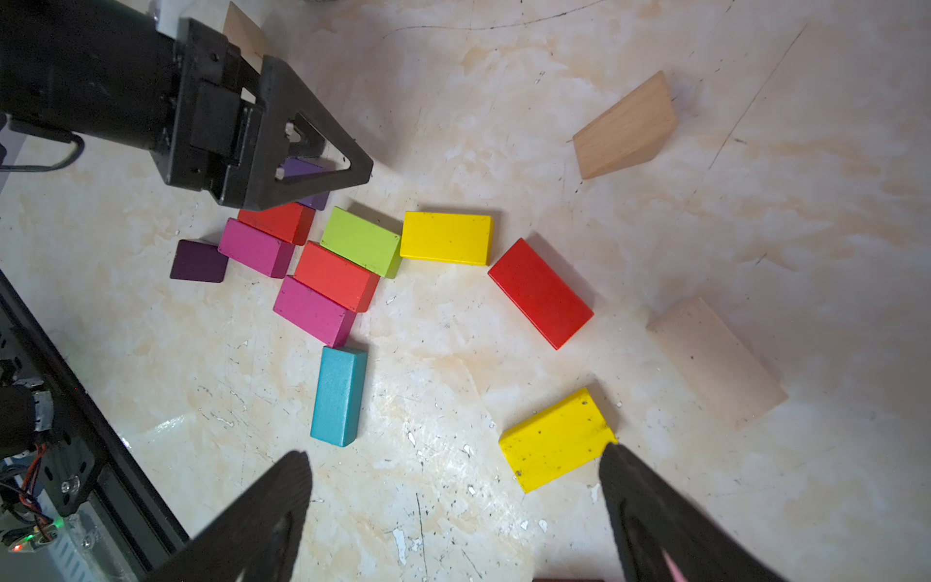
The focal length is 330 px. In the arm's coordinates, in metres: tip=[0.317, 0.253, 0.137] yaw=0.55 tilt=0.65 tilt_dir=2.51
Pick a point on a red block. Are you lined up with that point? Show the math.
Red block: pixel (540, 292)
Spot straight below the gripper: (507, 389)
Gap right in the picture ~ 0.023 m
Gap up in the picture ~ 0.058 m
Picture right, in the arm's axes = (cos(yaw), sin(yaw)) = (cos(0.55), sin(0.55)) = (0.853, 0.523)
Picture up, in the arm's axes = (-sin(yaw), cos(yaw)) = (-0.523, 0.853)
Move = gap right * picture right + gap up * picture up = 0.023 * (0.853, 0.523) + 0.058 * (-0.523, 0.853) = (-0.011, 0.062) m
Target = tip + move = (0.317, 0.253) + (-0.011, 0.062) = (0.306, 0.315) m
Distance to move = sqrt((-0.011)**2 + 0.062**2) = 0.063 m
Lined up (within 0.02 m)? 0.063 >= 0.02, so no
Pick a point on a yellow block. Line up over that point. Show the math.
Yellow block: pixel (554, 437)
Spot straight below the gripper: (507, 389)
Gap right in the picture ~ 0.029 m
Gap up in the picture ~ -0.021 m
Picture right, in the arm's axes = (cos(yaw), sin(yaw)) = (cos(0.55), sin(0.55)) = (0.853, 0.523)
Picture up, in the arm's axes = (-sin(yaw), cos(yaw)) = (-0.523, 0.853)
Move = gap right * picture right + gap up * picture up = 0.029 * (0.853, 0.523) + (-0.021) * (-0.523, 0.853) = (0.036, -0.003) m
Target = tip + move = (0.317, 0.253) + (0.036, -0.003) = (0.353, 0.250) m
Distance to move = sqrt(0.036**2 + (-0.003)**2) = 0.036 m
Lined up already (within 0.02 m)? 0.036 >= 0.02, so no
